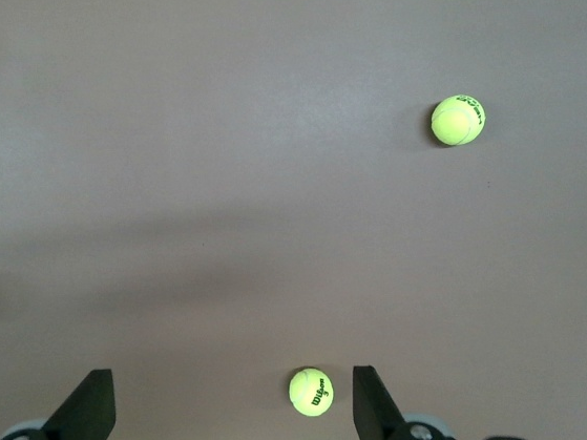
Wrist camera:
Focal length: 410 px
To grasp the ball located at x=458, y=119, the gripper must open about 6.6 centimetres.
